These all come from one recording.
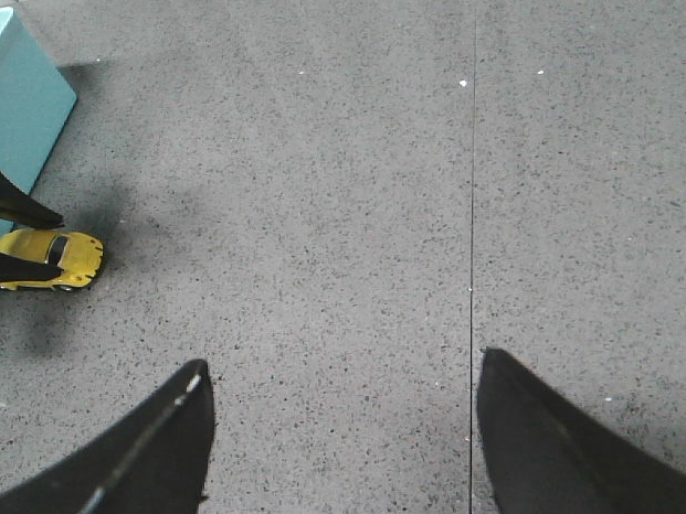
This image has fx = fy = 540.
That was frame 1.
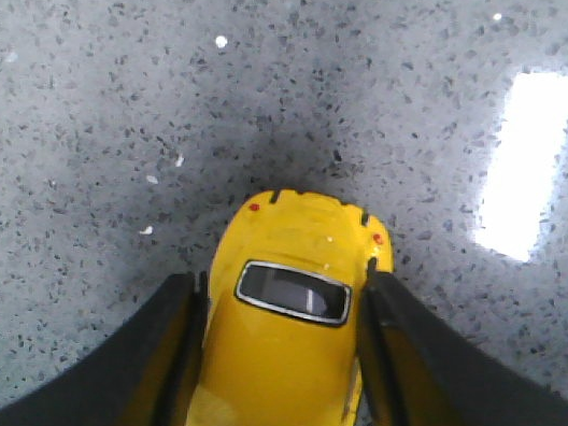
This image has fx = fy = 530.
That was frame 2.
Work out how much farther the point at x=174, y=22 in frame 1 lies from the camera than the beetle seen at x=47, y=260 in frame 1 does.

~18.1 cm

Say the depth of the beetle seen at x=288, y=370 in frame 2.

~11.8 cm

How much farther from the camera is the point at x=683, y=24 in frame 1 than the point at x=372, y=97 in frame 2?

26.4 cm

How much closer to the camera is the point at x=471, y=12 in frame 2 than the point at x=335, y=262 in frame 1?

25.2 cm

